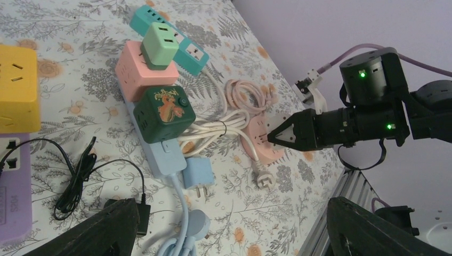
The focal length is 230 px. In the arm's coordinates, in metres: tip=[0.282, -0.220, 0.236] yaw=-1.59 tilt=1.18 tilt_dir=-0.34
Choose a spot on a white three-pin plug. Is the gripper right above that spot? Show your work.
White three-pin plug: at (265, 180)
Spot straight below the gripper: below the image
Error right in the image: about 0.248 m
Error up in the image: about 0.153 m
Image right, in the arm's axes = (cos(yaw), sin(yaw)) = (cos(-1.59), sin(-1.59)) = (-0.019, -1.000)
Image up, in the arm's axes = (-sin(yaw), cos(yaw)) = (1.000, -0.019)
Move = error right * image right + error up * image up = 0.248 * (-0.019, -1.000) + 0.153 * (1.000, -0.019) = (0.148, -0.251) m
Target = tip + move = (0.282, -0.220) + (0.148, -0.251) = (0.430, -0.471) m
Length of the move = sqrt(0.148^2 + (-0.251)^2) = 0.291 m
Lined up (within 0.02 m)? 0.291 >= 0.02, so no
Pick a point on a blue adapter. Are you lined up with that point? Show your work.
Blue adapter: at (198, 176)
Spot straight below the gripper: below the image
Error right in the image: about 0.092 m
Error up in the image: about 0.114 m
Image right, in the arm's axes = (cos(yaw), sin(yaw)) = (cos(-1.59), sin(-1.59)) = (-0.019, -1.000)
Image up, in the arm's axes = (-sin(yaw), cos(yaw)) = (1.000, -0.019)
Move = error right * image right + error up * image up = 0.092 * (-0.019, -1.000) + 0.114 * (1.000, -0.019) = (0.112, -0.094) m
Target = tip + move = (0.282, -0.220) + (0.112, -0.094) = (0.394, -0.314) m
Length of the move = sqrt(0.112^2 + (-0.094)^2) = 0.146 m
Lined up (within 0.02 m)? 0.146 >= 0.02, so no
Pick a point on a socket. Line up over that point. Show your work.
Socket: at (258, 146)
Spot straight below the gripper: below the image
Error right in the image: about 0.218 m
Error up in the image: about 0.208 m
Image right, in the arm's axes = (cos(yaw), sin(yaw)) = (cos(-1.59), sin(-1.59)) = (-0.019, -1.000)
Image up, in the arm's axes = (-sin(yaw), cos(yaw)) = (1.000, -0.019)
Move = error right * image right + error up * image up = 0.218 * (-0.019, -1.000) + 0.208 * (1.000, -0.019) = (0.204, -0.222) m
Target = tip + move = (0.282, -0.220) + (0.204, -0.222) = (0.486, -0.442) m
Length of the move = sqrt(0.204^2 + (-0.222)^2) = 0.301 m
Lined up already (within 0.02 m)? 0.301 >= 0.02, so no
